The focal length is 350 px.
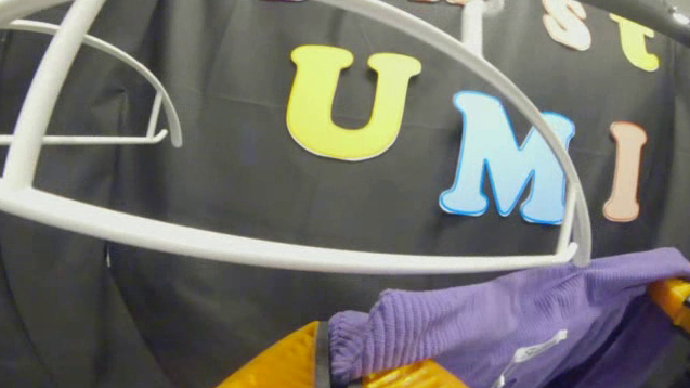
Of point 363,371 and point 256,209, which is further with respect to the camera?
point 256,209

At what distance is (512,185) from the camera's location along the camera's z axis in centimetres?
78.8

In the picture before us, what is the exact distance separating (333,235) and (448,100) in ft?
1.622

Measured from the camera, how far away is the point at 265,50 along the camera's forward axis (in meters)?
0.888

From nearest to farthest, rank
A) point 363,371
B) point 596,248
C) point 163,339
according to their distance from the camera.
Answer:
point 363,371 < point 596,248 < point 163,339

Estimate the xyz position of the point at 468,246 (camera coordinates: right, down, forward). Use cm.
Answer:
(30.5, 15.5, 81.5)

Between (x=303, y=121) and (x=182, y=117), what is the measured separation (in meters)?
0.352

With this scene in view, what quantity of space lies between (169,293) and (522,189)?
3.294 feet

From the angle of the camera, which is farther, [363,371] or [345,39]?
[345,39]

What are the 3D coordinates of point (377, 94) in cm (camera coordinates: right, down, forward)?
(8.7, -29.2, 86.6)

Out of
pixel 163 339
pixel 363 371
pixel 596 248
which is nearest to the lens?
pixel 363 371

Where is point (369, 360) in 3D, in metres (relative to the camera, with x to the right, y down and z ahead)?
(0.009, 0.065, 0.106)

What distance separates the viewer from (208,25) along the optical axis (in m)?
0.885

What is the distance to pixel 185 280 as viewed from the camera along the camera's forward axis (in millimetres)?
856

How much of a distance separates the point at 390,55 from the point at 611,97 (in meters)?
0.700

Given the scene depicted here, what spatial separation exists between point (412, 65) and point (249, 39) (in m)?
0.481

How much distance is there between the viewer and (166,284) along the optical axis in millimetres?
870

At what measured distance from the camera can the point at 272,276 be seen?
0.817 meters

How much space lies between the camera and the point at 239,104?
0.881 m

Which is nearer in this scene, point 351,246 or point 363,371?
point 363,371

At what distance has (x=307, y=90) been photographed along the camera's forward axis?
87.7cm

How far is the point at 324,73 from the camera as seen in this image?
34.50 inches

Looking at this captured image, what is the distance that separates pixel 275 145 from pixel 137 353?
3.216 ft
